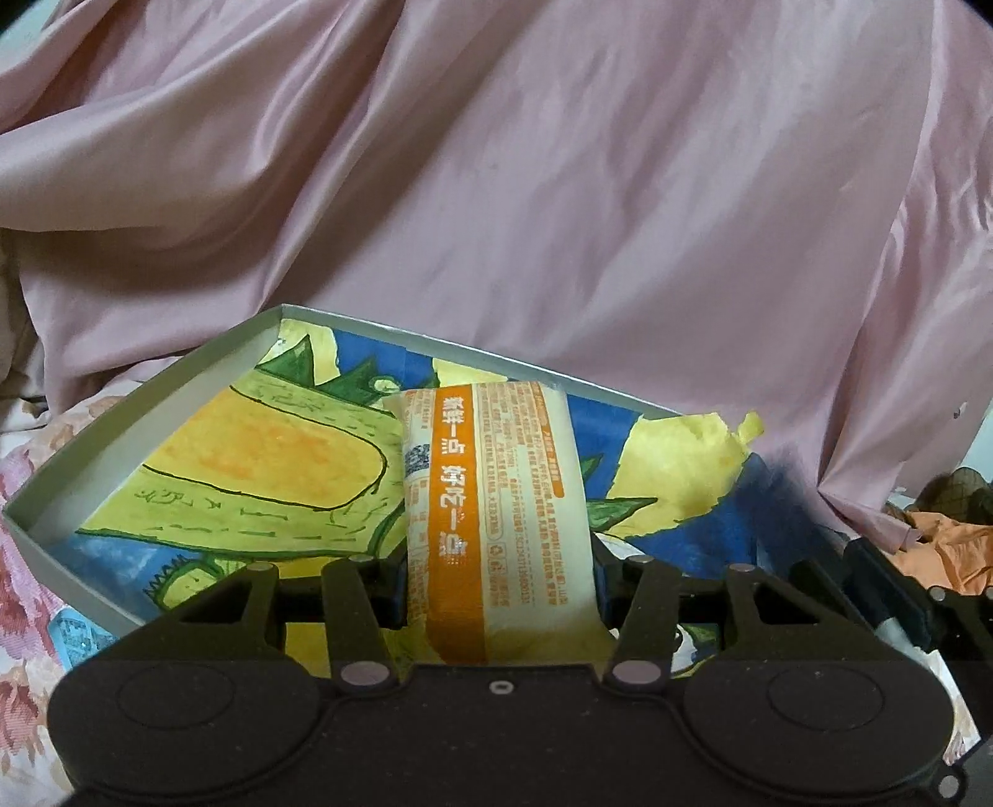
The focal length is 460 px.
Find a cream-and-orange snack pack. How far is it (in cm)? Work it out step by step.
Location: (498, 527)
Edges: (407, 537), (587, 518)
Span in the image = sqrt((587 - 407)**2 + (537 - 518)**2) = 181 px
Actual span ~ 4.8 cm
Depth = focal length * actual span / span in the image = 460 * 4.8 / 181 = 12.2 cm
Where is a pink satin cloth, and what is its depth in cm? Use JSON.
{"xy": [691, 205], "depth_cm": 32.0}
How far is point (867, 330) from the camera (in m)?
0.423
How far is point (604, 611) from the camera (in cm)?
10.3
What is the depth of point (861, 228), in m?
0.319
